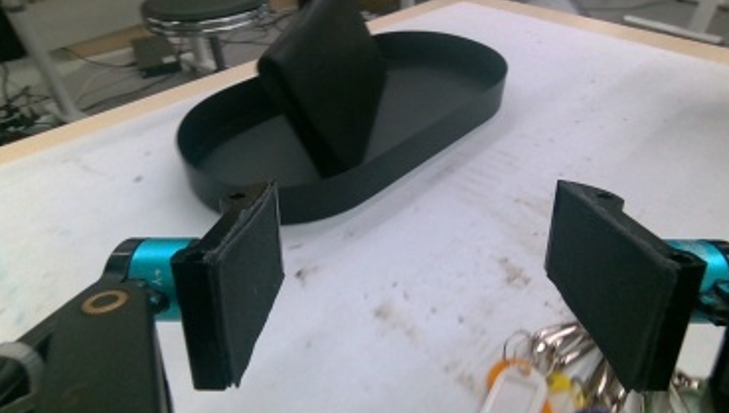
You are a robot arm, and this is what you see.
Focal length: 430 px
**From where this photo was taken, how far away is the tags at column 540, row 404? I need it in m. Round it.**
Approx. 0.17m

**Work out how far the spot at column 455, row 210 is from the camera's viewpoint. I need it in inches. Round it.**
Approx. 11in

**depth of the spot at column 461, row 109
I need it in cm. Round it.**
Approx. 32cm

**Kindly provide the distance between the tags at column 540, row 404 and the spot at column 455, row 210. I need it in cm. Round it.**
Approx. 13cm

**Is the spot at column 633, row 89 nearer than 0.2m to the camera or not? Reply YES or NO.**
NO

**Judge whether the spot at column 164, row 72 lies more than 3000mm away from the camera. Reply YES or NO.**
NO

